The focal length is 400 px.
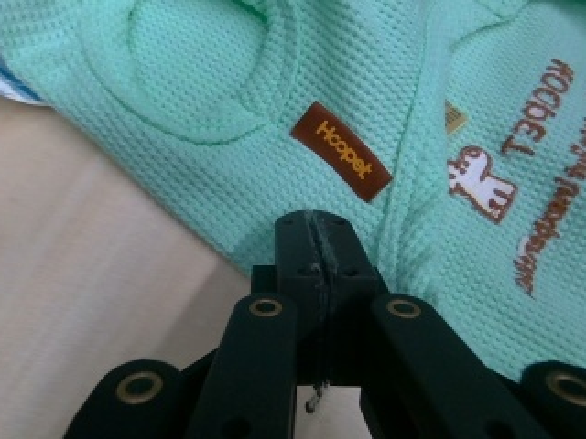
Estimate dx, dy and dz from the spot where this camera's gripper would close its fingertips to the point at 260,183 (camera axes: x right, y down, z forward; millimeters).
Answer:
(-15, -17, 5)

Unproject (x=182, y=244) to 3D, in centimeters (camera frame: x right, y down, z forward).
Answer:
(-3.2, 0.7, 11.1)

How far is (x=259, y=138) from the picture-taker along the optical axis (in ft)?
0.403

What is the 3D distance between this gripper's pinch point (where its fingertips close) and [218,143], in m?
0.041

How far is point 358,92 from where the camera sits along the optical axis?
0.387ft

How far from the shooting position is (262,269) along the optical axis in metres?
0.088

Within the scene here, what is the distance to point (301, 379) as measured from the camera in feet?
0.252

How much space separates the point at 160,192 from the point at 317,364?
6.8cm

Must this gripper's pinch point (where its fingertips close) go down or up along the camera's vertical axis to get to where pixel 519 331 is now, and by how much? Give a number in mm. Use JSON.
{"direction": "down", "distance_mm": 23}

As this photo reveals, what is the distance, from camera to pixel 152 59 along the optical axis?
0.126 meters

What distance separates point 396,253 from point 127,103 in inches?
3.54

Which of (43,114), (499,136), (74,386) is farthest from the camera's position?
(499,136)

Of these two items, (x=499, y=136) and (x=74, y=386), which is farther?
(x=499, y=136)

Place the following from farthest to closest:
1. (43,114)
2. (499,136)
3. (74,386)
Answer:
(499,136), (43,114), (74,386)

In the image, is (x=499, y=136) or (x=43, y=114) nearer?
(x=43, y=114)

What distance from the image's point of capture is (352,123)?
0.119 m

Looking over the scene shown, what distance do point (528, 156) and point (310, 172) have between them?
0.076 m

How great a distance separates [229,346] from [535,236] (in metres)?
0.110

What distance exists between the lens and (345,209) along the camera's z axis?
0.340 ft

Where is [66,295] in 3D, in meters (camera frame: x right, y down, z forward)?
(-0.060, 0.020, 0.102)

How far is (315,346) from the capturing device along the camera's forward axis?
0.076m

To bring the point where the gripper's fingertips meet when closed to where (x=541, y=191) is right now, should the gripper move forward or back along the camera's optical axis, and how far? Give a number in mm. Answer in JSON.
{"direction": "forward", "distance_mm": 20}

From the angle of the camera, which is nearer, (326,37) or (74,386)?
(74,386)

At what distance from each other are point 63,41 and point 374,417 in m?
0.136

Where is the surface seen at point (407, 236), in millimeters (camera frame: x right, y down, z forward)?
(30, 5, 105)

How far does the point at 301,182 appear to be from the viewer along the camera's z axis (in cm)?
11.2

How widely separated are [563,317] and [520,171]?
47 millimetres
